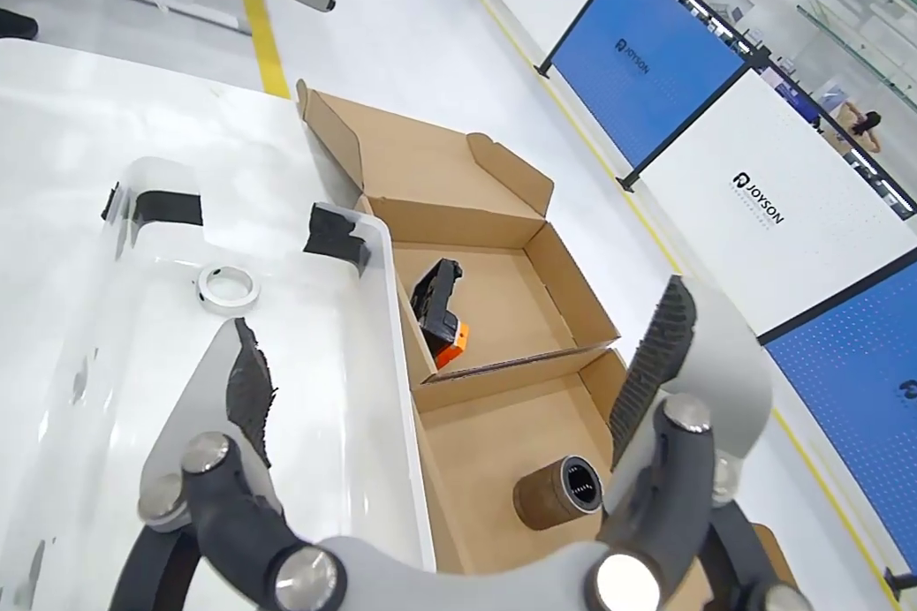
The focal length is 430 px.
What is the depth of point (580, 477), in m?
0.391
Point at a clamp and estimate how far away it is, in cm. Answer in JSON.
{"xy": [441, 310], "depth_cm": 41.6}
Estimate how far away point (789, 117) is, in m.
2.379
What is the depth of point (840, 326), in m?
2.233
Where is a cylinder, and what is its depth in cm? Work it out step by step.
Pixel: (557, 489)
Edge pixels: (515, 508), (598, 477)
Apparent size = √((598 − 515)² + (508 − 477)²) = 89 px
Physical size ≈ 8.3 cm
Distance from the camera = focal length × physical size / apparent size = 430 × 8.3 / 89 = 40.1 cm
